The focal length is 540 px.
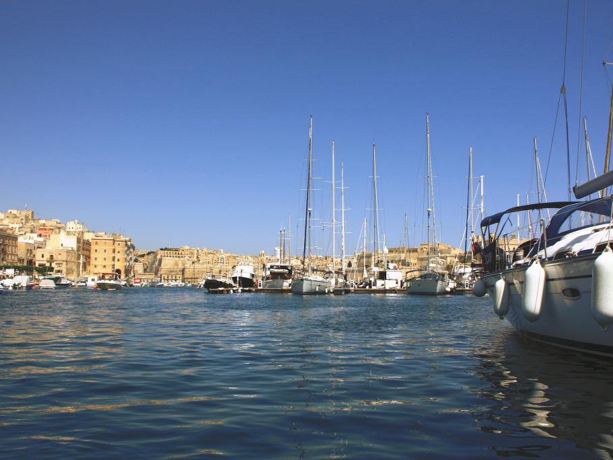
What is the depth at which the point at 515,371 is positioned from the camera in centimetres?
1061

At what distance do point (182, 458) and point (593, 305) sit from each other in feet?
24.7

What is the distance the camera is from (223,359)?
1210 centimetres

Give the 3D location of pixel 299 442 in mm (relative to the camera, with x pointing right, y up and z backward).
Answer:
(-81, -2318, -5902)

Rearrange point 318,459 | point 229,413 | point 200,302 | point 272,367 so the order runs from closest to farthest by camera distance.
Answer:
point 318,459, point 229,413, point 272,367, point 200,302

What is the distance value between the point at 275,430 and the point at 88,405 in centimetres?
293

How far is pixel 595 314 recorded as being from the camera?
935cm

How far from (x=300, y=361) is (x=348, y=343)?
3.70m

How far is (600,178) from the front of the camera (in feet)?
44.9

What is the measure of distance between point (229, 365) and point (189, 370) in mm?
954

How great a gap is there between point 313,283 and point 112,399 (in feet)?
156

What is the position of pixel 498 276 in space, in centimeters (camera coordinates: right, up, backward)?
(599, -145, -1689)

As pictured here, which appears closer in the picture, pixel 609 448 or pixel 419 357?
pixel 609 448

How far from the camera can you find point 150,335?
17462 mm

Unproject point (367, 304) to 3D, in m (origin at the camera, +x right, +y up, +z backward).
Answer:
(4.45, -5.43, -39.37)

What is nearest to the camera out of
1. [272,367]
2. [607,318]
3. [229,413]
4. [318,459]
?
[318,459]

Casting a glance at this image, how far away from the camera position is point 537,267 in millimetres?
12186

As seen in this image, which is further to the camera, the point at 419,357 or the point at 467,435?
the point at 419,357

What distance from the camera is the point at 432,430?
640 centimetres

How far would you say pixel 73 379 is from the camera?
9.49 metres

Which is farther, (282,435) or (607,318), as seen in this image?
(607,318)

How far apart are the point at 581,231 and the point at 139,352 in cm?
1129

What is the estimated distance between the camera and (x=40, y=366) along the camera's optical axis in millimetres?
10822
